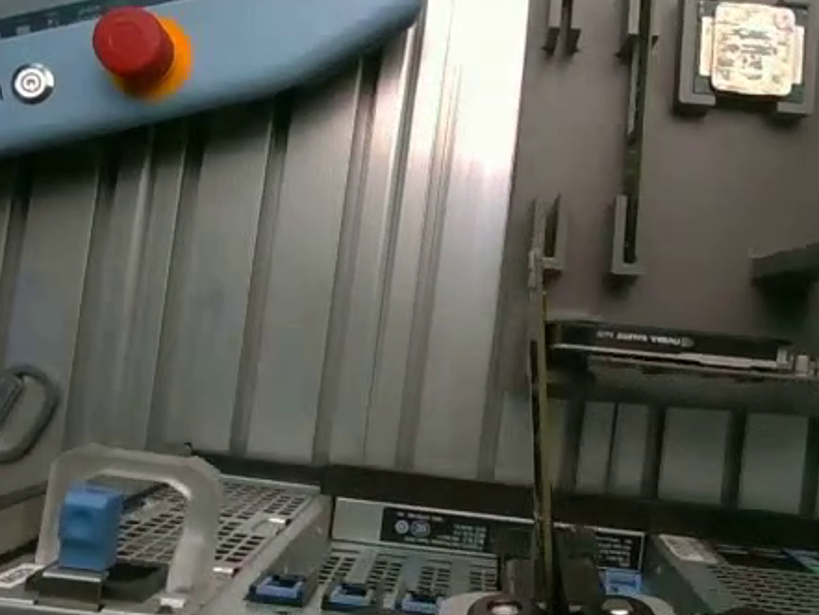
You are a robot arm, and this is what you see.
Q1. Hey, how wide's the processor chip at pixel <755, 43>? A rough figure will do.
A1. 4 centimetres

